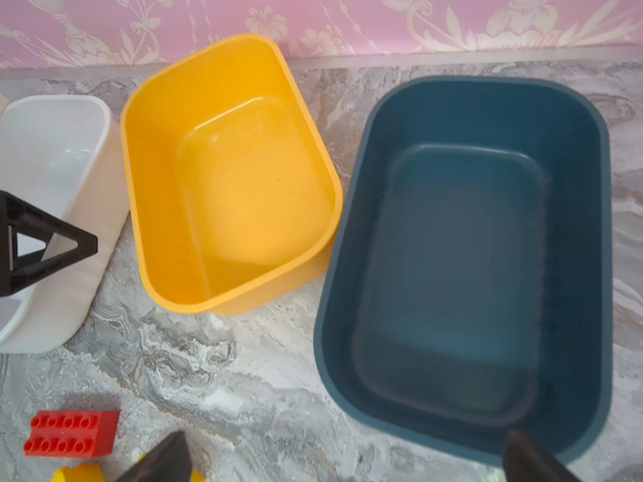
Suppose the red lego near (67, 433) was the goal and the gripper had been traveling to the left as the camera sees it. Has it overshot or stopped short?
(a) overshot
(b) stopped short
(b)
Moving sideways at a steady speed, the red lego near (67, 433) would exit the picture slowest by heading which way, right or left?
(a) right
(b) left
(a)
